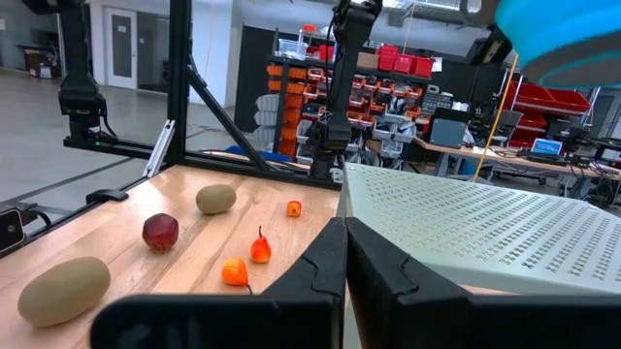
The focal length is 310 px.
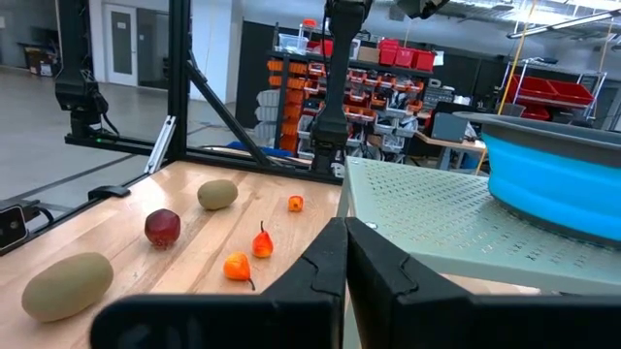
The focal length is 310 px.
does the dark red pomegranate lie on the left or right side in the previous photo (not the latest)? Left.
